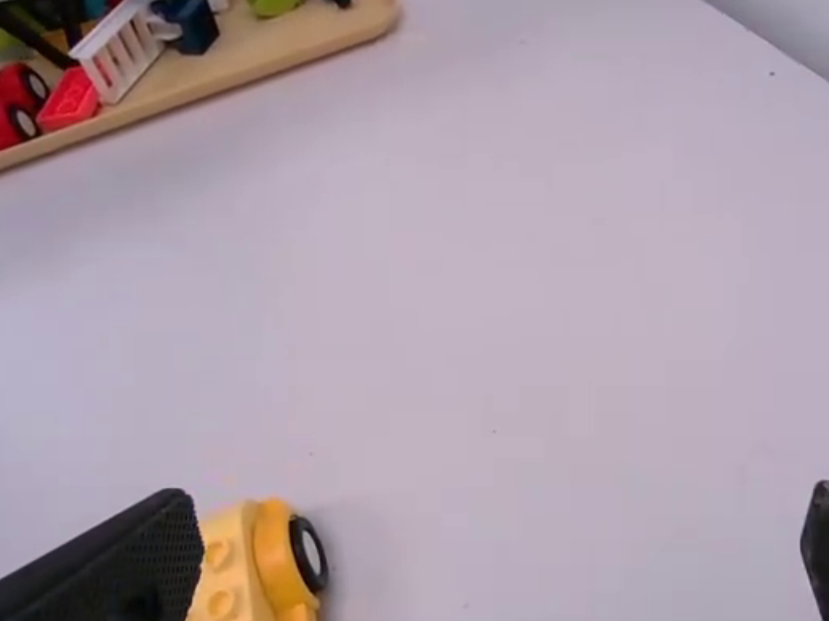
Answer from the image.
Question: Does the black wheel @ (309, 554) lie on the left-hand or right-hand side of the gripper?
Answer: left

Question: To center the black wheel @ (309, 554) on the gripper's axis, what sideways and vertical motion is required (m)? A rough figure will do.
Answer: 0.07 left and 0.11 down

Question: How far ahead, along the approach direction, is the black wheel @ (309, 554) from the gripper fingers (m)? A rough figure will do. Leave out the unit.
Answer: 0.09

